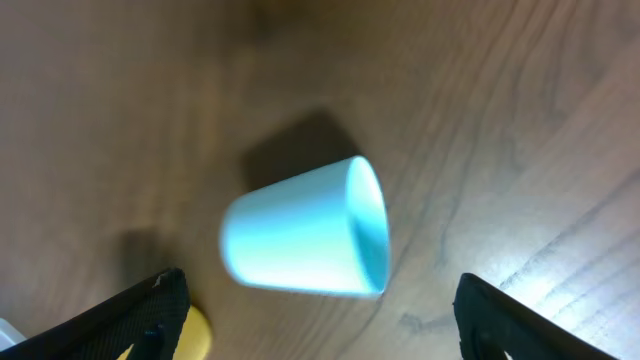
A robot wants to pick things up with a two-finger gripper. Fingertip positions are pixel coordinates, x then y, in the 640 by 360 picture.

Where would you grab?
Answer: [[297, 292], [312, 159]]

